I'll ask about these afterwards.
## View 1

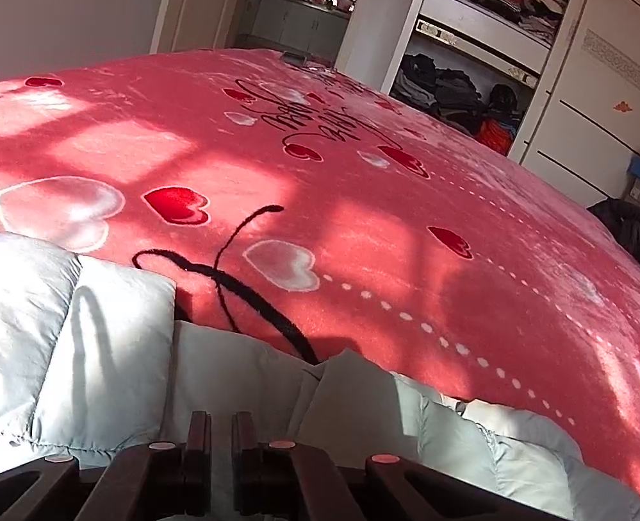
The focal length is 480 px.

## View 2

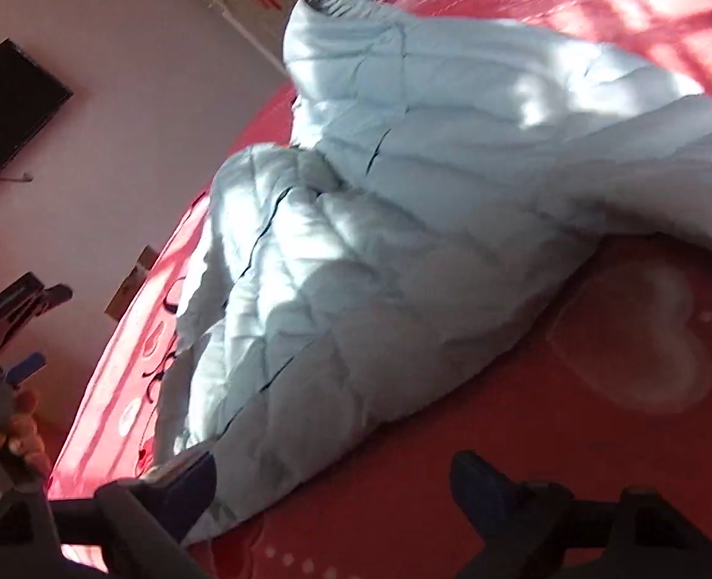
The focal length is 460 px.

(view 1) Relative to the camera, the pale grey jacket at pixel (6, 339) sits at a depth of 13.7cm.
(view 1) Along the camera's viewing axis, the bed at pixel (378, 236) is 41.0cm out.
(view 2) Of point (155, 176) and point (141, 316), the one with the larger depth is point (155, 176).
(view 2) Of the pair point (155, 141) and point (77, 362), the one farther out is point (155, 141).
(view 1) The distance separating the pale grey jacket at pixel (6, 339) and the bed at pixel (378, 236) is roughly 31.8cm.
